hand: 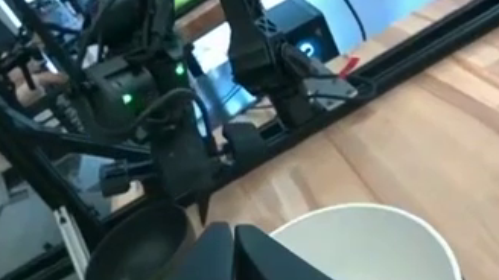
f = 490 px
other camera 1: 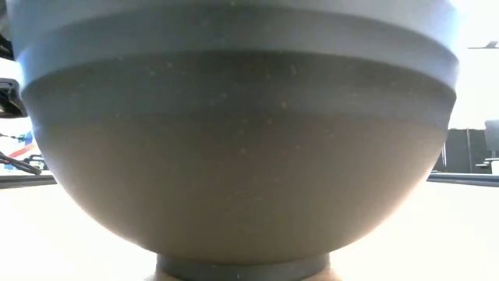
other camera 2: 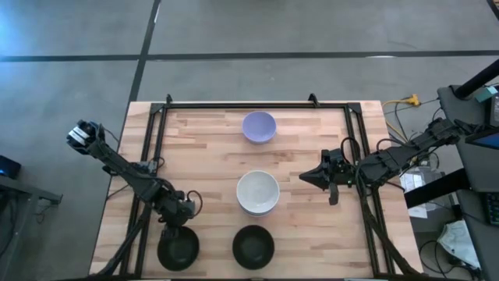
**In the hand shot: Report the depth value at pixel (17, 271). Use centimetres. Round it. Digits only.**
80

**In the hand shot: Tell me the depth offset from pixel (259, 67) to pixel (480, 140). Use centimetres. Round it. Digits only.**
-10

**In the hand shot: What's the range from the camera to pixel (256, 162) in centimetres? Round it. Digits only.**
74

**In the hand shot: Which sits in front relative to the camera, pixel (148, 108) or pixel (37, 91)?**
pixel (148, 108)

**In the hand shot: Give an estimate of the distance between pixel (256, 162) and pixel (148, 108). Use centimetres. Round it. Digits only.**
30

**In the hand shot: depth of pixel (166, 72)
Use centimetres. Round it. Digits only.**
49

